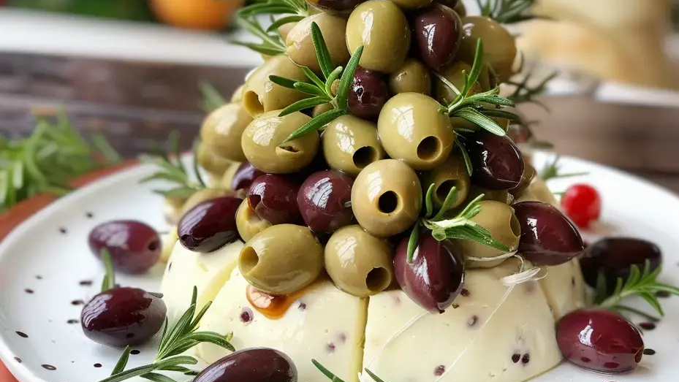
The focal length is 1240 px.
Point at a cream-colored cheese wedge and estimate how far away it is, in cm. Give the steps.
Pixel: (463, 337)
Opposite edges: (364, 349), (554, 325)
Size in the image = √((554 - 364)² + (349 - 325)²) = 192 px
Actual size ≈ 4.9 cm
Distance = focal length × actual size / size in the image = 1240 × 4.9 / 192 = 31.6 cm
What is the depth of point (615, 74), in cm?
88.1
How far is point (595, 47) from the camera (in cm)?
87.1
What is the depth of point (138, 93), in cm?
60.7
